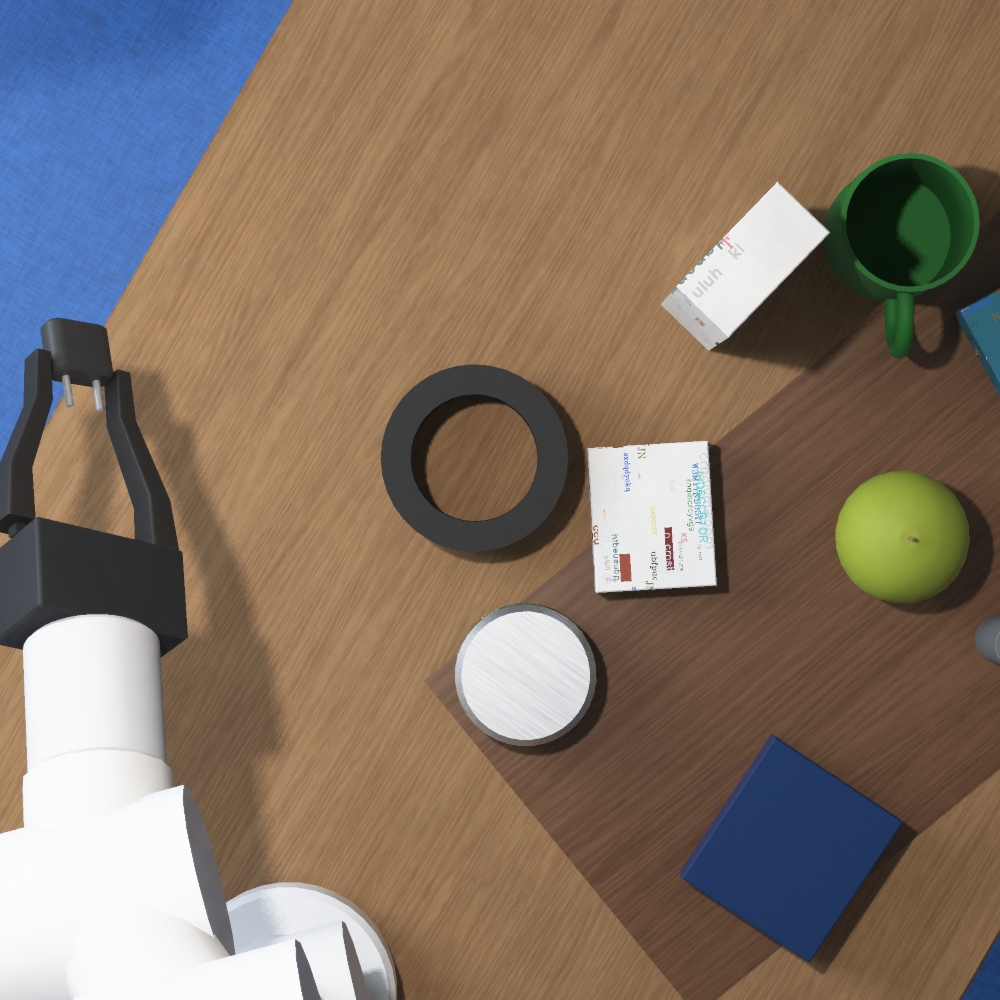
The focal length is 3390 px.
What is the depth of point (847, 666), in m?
2.067
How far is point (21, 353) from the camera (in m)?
2.893
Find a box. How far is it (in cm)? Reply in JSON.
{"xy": [790, 848], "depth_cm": 203.6}
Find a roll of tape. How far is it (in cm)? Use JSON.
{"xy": [445, 393], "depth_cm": 201.9}
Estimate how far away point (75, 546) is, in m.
1.737
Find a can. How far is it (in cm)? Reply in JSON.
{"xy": [525, 674], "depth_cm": 203.2}
